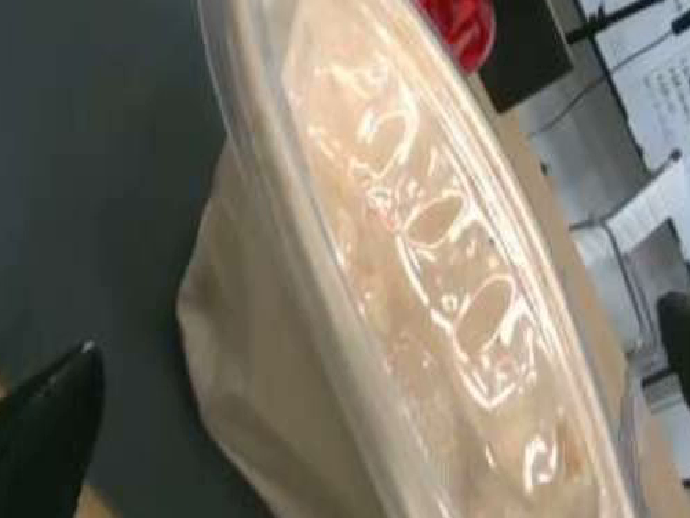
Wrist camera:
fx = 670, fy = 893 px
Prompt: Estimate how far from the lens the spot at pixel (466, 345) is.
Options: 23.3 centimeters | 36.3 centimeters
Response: 23.3 centimeters

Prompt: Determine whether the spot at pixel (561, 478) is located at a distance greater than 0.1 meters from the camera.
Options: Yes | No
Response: Yes

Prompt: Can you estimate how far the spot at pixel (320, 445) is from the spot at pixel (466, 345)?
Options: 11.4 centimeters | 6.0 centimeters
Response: 11.4 centimeters

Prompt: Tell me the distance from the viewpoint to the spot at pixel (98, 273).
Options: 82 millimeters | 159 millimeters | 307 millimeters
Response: 159 millimeters

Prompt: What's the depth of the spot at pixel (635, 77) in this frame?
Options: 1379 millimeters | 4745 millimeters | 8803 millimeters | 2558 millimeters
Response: 2558 millimeters

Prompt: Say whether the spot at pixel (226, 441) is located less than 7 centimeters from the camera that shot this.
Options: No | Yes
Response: No

